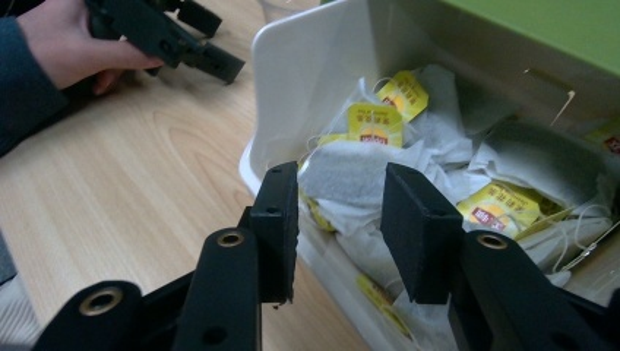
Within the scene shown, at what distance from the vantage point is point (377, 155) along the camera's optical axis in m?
0.154

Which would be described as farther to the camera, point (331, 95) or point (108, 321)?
point (331, 95)

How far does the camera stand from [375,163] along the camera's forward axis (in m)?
0.152

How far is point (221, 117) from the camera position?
265mm

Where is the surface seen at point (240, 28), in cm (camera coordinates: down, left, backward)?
(-16.6, 7.8, -35.9)

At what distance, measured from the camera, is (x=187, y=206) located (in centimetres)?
21.1

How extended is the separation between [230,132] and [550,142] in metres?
0.207

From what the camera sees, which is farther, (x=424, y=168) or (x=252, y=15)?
(x=252, y=15)

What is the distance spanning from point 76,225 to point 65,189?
0.121ft

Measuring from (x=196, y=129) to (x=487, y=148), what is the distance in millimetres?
207

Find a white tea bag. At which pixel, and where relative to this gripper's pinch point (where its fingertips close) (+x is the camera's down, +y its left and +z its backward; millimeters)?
(344, 176), offset (-6, -8, -42)

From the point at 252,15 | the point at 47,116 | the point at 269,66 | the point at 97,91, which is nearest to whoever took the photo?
the point at 269,66

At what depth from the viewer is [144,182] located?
0.224m

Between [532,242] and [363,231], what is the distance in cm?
7.3

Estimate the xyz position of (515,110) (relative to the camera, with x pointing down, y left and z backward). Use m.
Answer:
(-0.035, -0.110, -0.169)

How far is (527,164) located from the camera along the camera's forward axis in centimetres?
14.5

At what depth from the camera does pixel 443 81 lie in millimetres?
174

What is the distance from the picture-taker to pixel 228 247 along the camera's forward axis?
67mm
